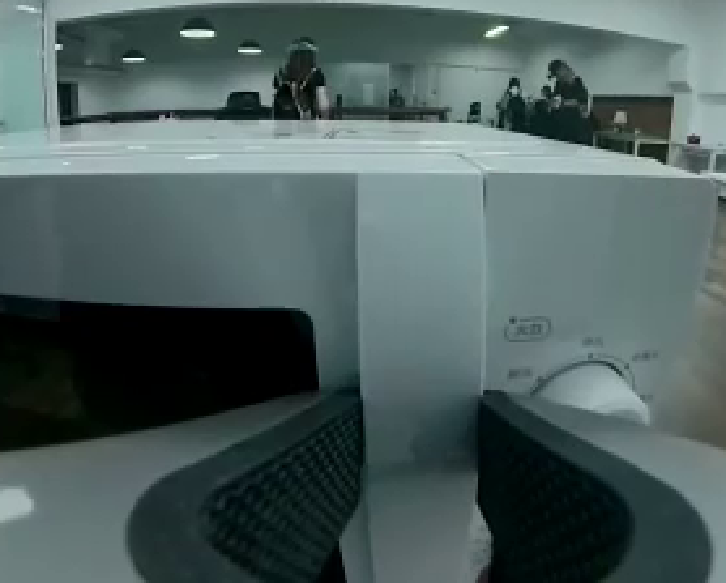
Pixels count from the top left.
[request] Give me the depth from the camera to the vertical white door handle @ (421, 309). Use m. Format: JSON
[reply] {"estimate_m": 0.10}
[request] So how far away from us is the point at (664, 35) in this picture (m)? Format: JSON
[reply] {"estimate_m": 3.42}
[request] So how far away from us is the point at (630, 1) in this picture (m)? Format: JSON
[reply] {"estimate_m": 3.27}
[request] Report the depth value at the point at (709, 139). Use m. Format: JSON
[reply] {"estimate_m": 3.60}
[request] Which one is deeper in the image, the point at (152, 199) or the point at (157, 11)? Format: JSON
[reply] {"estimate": "point at (157, 11)"}
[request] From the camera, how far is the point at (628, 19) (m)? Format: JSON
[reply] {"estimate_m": 3.40}
